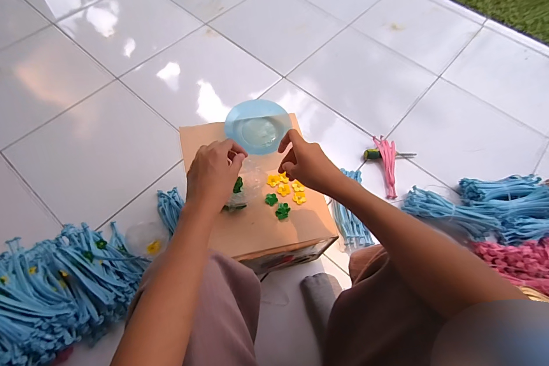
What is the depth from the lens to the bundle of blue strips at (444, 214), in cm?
74.1
